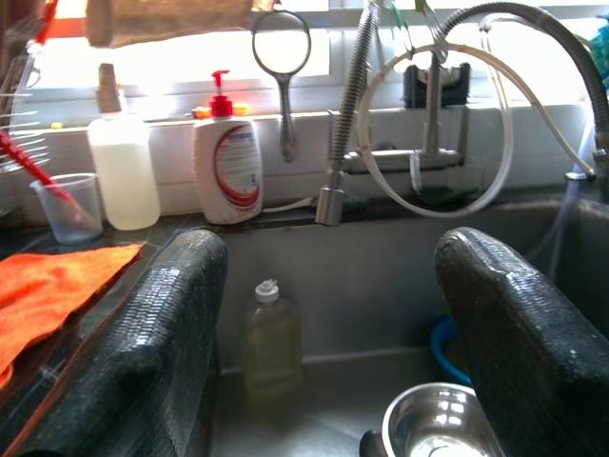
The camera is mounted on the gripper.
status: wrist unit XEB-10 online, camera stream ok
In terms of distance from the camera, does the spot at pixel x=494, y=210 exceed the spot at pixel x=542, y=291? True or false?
True
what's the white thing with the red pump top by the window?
It's a pump bottle with a red and white label.
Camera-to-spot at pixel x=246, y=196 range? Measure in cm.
48.9
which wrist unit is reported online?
XEB-10
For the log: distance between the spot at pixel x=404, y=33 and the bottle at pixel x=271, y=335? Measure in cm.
40.6
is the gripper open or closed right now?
The gripper is open, with a wide gap between its two fingers.
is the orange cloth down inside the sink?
No, it's on the counter.
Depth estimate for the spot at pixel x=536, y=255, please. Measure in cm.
55.9
